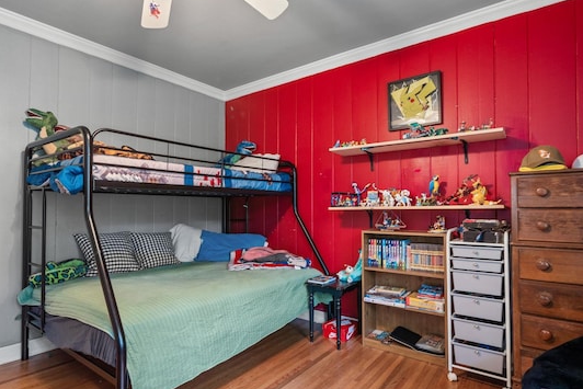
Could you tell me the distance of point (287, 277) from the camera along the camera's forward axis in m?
2.50

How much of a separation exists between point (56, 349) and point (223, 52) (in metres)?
2.61

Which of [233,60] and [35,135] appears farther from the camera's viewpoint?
[233,60]

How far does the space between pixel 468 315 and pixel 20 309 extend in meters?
2.91

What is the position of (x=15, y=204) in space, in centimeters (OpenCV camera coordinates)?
(-189, 7, 229)

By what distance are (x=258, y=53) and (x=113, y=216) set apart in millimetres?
1831

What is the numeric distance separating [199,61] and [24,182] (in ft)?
5.49

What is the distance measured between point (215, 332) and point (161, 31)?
2.13m

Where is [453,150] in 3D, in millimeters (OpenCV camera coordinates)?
(1142, -310, 2489)

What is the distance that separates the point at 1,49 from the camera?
224 centimetres

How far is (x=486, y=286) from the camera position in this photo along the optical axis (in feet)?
6.57

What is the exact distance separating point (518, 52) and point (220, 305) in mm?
2442

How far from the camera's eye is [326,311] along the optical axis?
2.97 meters

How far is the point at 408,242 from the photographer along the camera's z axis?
8.14 ft

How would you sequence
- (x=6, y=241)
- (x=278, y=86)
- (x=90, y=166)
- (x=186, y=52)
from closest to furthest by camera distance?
(x=90, y=166) < (x=6, y=241) < (x=186, y=52) < (x=278, y=86)

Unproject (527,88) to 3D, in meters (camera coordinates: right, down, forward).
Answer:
(1.49, -0.67, 2.25)

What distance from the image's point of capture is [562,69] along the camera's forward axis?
84.7 inches

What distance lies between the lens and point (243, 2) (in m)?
2.20

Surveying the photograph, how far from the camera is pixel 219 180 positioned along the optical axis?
254 centimetres

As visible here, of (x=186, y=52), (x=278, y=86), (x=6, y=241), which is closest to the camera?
(x=6, y=241)

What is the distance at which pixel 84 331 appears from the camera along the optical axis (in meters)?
1.69

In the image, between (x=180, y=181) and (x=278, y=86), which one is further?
(x=278, y=86)
